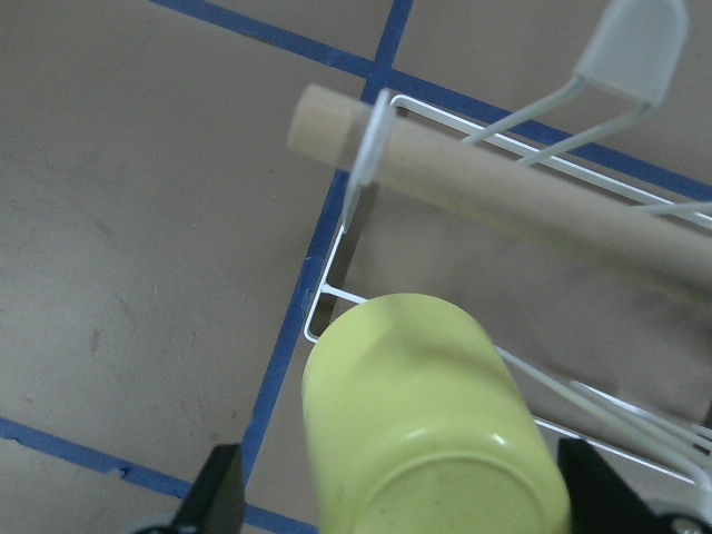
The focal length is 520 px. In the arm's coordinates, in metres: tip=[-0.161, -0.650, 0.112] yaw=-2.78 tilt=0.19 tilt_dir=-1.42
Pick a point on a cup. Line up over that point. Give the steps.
Cup: pixel (428, 434)
Where the gripper would land: (396, 453)
Offset right in the picture: about 0.002 m
Offset up in the picture: about 0.019 m
Picture right, in the arm's axes = (cos(yaw), sin(yaw)) = (cos(-2.78), sin(-2.78)) = (-0.935, -0.354)
Picture up, in the arm's axes = (-sin(yaw), cos(yaw)) = (0.354, -0.935)
Move = offset right * picture right + offset up * picture up = 0.002 * (-0.935, -0.354) + 0.019 * (0.354, -0.935) = (0.005, -0.018) m
Goal = tip + move = (-0.161, -0.650) + (0.005, -0.018) = (-0.156, -0.668) m
Length of the move = sqrt(0.005^2 + (-0.018)^2) = 0.019 m
Lined up to begin with (within 0.02 m)? 0.019 < 0.02, so yes
